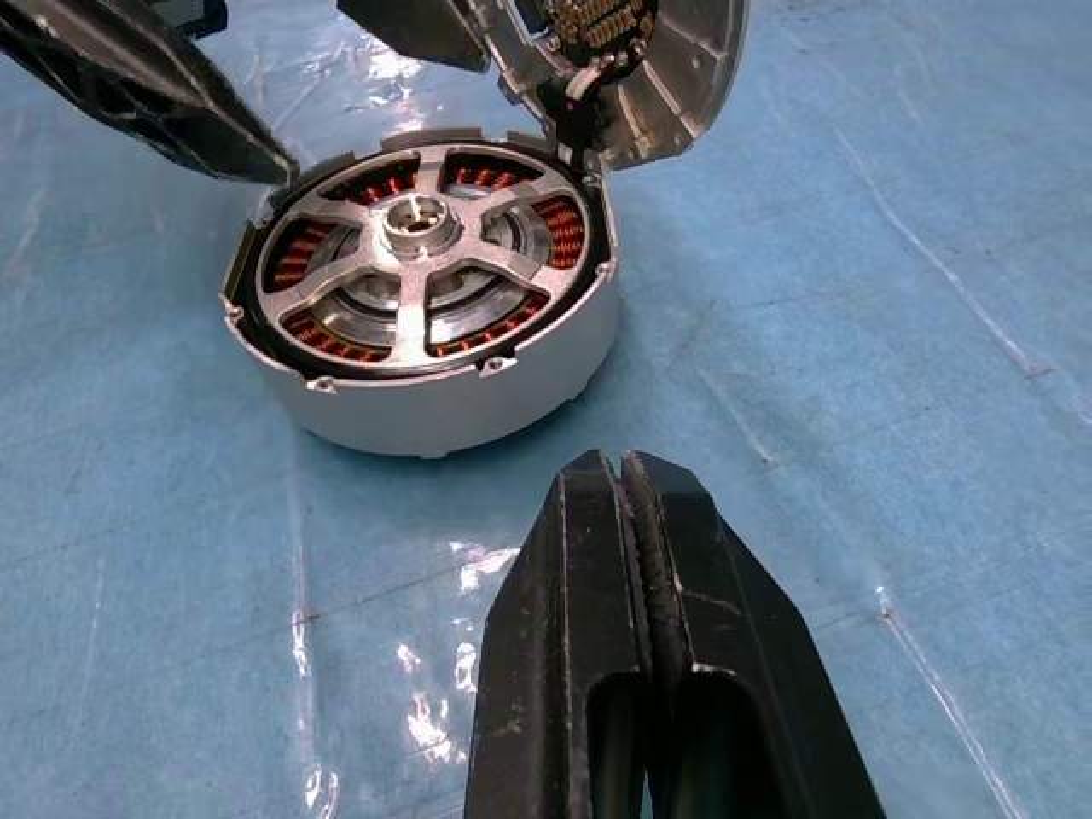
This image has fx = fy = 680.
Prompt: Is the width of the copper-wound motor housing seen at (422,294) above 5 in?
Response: no

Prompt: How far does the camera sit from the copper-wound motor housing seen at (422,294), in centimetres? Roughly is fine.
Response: about 15 cm

